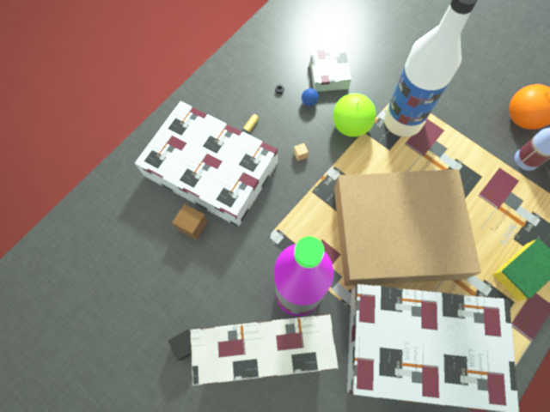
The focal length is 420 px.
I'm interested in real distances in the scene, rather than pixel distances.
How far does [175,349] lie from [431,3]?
2.868ft

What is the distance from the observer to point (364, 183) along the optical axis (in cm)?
71.9

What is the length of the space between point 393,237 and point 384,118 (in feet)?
0.864

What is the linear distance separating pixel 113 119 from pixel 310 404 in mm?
1431

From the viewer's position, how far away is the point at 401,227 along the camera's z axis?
691 millimetres

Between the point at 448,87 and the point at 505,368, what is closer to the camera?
the point at 505,368

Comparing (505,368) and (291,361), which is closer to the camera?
(291,361)

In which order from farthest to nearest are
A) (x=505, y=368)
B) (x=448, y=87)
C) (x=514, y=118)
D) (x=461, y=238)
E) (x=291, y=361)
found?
(x=448, y=87), (x=514, y=118), (x=461, y=238), (x=505, y=368), (x=291, y=361)

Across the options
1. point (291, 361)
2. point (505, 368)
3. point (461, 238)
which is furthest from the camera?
point (461, 238)

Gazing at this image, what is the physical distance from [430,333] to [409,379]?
0.075 meters

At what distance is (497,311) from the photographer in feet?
2.104

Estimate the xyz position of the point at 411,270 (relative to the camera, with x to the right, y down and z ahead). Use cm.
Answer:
(21.4, 10.2, 66.7)

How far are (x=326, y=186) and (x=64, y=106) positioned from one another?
1.403m

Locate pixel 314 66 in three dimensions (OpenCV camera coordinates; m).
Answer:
(0.077, -0.276, 0.840)

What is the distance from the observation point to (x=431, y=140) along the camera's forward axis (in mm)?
813

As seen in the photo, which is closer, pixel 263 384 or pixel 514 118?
pixel 263 384

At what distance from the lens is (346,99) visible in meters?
0.769

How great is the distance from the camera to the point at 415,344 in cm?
62.6

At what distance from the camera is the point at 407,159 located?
80.0 cm

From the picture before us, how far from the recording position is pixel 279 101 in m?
0.848

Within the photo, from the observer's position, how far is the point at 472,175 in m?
0.787

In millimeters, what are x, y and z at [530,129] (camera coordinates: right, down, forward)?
(483, -145, 802)

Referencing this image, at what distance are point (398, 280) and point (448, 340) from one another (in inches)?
4.53
